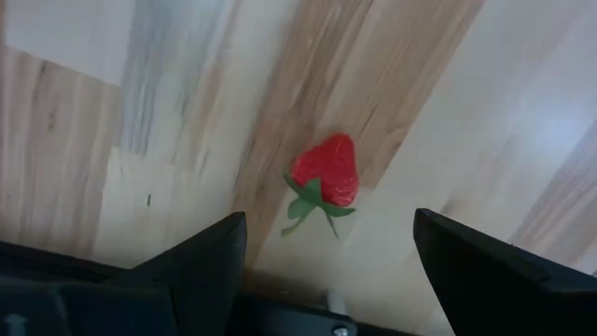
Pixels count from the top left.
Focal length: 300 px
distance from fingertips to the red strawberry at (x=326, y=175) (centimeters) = 3.0
